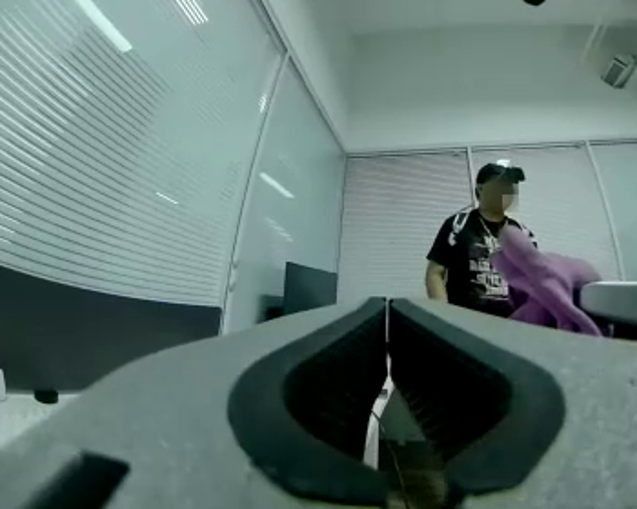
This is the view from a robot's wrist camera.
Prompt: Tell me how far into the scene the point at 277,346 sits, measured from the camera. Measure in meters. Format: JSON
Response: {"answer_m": 0.08}

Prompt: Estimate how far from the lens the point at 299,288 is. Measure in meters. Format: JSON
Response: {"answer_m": 1.40}

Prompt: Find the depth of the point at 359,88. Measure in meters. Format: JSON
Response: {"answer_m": 2.58}

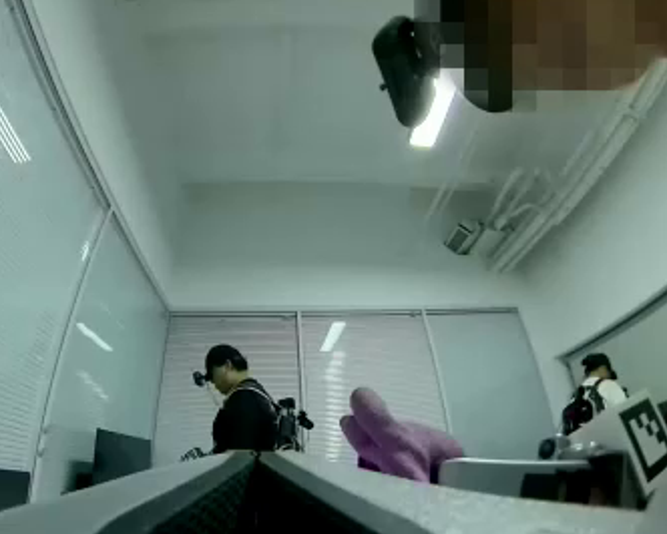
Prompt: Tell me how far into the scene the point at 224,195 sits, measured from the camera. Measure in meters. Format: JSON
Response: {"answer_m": 3.34}

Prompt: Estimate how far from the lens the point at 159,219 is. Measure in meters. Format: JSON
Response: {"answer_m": 2.31}

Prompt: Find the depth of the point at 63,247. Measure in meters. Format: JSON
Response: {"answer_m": 1.00}

